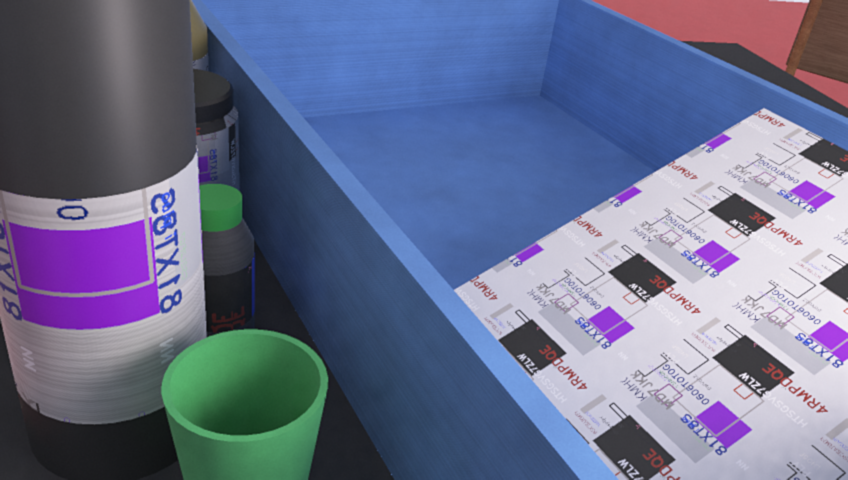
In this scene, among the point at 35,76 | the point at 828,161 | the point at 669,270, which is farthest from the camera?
the point at 828,161

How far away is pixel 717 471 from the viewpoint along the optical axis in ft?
1.13

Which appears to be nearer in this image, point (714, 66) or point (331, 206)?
point (331, 206)

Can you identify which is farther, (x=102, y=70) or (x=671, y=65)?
(x=671, y=65)

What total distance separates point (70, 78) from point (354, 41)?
1.595 feet

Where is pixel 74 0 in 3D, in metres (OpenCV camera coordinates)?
(-0.113, -0.077, 0.247)

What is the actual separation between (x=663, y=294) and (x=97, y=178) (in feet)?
0.96

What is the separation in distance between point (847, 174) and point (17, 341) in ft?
1.51

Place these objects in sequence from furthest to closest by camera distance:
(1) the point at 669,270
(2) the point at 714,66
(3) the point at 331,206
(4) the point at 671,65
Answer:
(4) the point at 671,65 > (2) the point at 714,66 > (1) the point at 669,270 > (3) the point at 331,206

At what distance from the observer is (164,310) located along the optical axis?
0.33 metres

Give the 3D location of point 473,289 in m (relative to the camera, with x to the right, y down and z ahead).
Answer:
(0.029, 0.029, 0.448)

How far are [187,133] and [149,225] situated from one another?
0.04 metres

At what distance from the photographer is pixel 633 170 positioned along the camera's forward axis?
2.368 feet

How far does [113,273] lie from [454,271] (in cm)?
28.0

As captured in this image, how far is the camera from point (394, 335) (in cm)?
35.4

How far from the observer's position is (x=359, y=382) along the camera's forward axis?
1.333ft

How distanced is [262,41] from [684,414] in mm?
489

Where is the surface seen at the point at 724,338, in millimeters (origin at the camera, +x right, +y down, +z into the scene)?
(155, 51, 395)

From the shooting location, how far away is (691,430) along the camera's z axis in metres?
0.36

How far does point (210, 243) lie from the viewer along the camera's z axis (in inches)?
16.27

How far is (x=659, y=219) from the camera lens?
0.46 metres

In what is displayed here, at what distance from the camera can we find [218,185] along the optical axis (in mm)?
429
